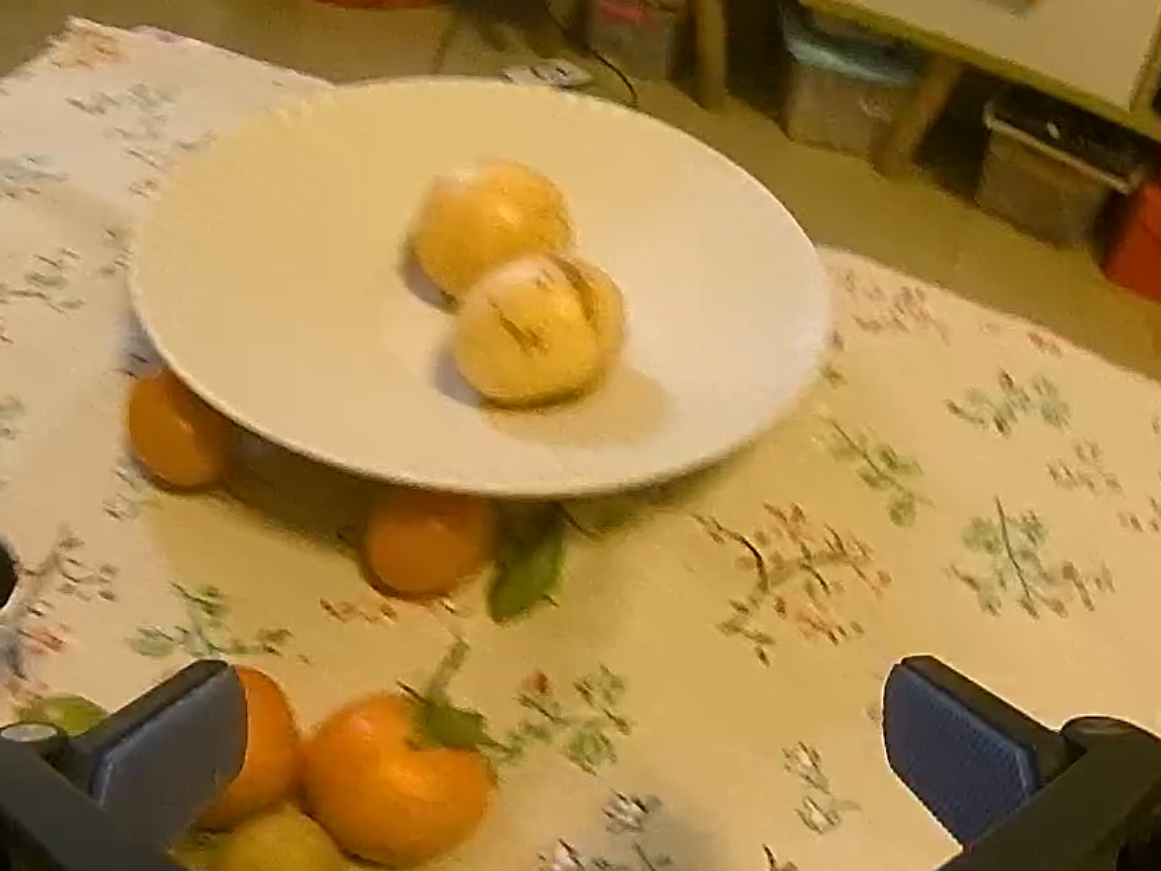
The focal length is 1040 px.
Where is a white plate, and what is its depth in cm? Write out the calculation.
Location: (277, 292)
Edge pixels: (138, 236), (826, 338)
Size in pixels = √((826 - 138)² + (338 - 236)²) = 696 px
Actual size ≈ 20.4 cm
Distance from the camera = focal length · actual size / size in pixels = 1040 · 20.4 / 696 = 30.5 cm
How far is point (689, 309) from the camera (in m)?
0.32
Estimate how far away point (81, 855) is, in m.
0.06
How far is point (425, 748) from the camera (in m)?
0.20
